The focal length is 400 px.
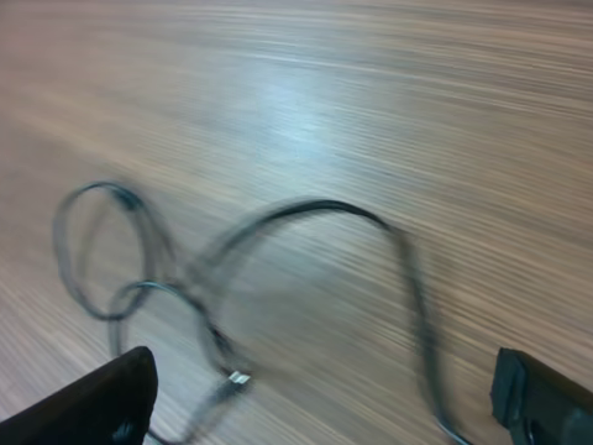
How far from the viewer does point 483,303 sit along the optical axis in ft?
0.590

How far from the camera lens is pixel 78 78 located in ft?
1.138

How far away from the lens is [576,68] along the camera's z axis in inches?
6.68

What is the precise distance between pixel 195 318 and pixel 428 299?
14.8 cm

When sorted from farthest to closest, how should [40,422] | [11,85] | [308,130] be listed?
[11,85], [308,130], [40,422]

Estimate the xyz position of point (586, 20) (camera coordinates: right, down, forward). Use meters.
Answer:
(0.132, -0.092, 0.170)

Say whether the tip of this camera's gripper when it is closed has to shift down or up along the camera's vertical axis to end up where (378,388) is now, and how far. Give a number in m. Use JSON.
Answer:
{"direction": "down", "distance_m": 0.050}

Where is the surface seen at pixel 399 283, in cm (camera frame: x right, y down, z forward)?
(5.3, 3.1, 20.0)

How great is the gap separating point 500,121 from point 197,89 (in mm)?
197

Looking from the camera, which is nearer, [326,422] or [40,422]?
[40,422]

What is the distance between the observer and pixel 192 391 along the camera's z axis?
25.8 cm

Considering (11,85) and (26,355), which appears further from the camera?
(11,85)

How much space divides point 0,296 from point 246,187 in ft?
0.883

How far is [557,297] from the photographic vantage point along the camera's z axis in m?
0.165

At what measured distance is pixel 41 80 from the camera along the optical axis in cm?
37.2

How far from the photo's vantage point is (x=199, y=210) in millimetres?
269

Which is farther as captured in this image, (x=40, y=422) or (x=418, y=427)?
(x=418, y=427)

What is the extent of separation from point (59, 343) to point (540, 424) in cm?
34.4

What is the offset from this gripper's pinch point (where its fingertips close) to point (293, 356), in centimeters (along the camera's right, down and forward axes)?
(-0.9, 4.0, 13.1)

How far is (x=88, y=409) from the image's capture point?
72mm

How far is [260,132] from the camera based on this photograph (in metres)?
0.252

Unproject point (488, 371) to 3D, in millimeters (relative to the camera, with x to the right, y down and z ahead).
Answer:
(88, 68, 176)

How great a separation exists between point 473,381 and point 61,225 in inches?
12.69

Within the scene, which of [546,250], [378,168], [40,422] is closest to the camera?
[40,422]

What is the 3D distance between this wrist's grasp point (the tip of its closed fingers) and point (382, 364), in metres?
0.118

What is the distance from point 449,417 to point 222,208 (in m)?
0.173

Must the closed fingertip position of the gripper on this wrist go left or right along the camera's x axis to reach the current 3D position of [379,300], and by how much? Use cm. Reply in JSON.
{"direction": "right", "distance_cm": 3.5}
